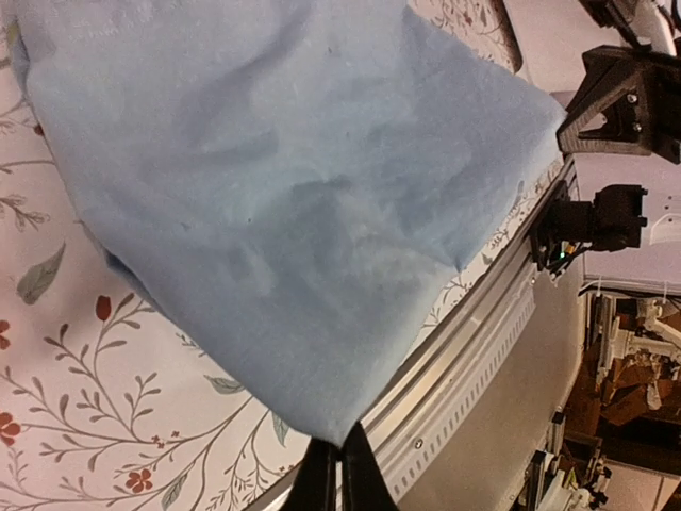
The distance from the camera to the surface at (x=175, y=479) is 15.9 cm.
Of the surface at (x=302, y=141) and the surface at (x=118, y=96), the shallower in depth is the surface at (x=118, y=96).
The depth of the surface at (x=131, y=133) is 14.0 cm.
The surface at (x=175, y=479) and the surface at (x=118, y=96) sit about 19.8 cm from each other.
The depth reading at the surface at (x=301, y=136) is 18.7 cm.
